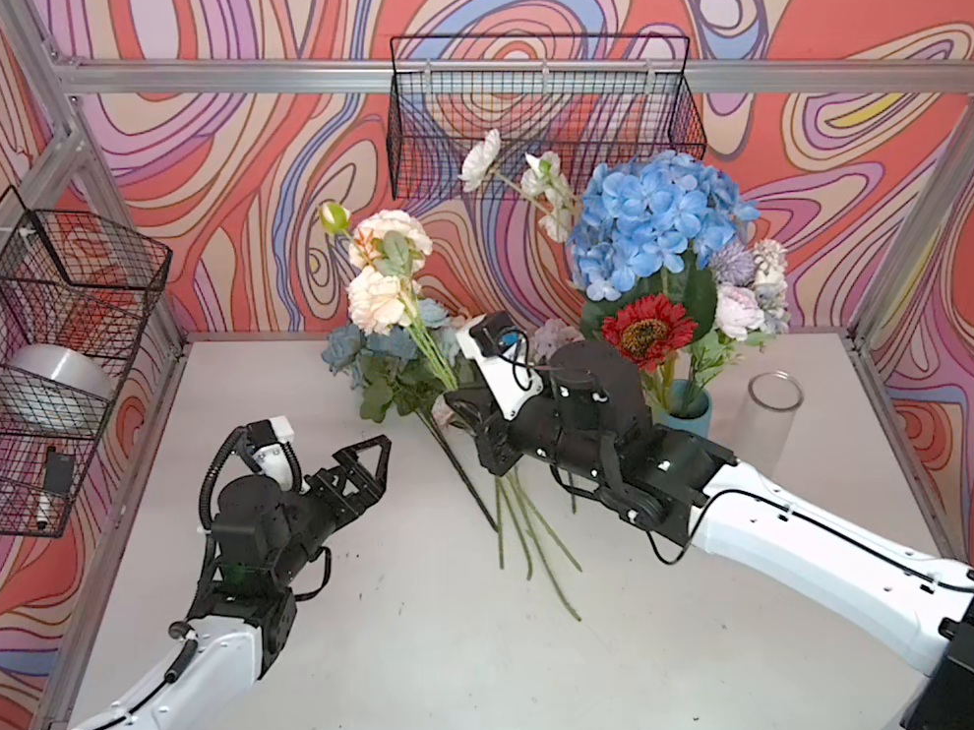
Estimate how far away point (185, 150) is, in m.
1.01
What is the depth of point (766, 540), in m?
0.52
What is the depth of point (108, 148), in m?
1.01
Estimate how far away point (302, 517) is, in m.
0.74
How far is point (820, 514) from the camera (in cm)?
51.5
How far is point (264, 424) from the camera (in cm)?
77.2
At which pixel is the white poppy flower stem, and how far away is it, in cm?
(540, 183), 80.7 cm
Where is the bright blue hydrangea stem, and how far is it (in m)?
(646, 212), 0.673 m
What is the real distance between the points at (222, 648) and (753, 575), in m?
0.42
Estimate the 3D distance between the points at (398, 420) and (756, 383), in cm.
52.1
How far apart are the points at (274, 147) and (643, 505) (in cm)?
76.7
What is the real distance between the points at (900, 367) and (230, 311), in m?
1.14
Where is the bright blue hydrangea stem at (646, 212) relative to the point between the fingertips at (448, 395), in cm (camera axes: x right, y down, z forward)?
18.9, -16.9, -7.0
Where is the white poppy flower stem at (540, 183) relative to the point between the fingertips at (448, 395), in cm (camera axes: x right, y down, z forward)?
10.0, -23.8, 6.4
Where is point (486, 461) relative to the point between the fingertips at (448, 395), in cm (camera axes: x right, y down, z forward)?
4.0, 6.4, -6.8
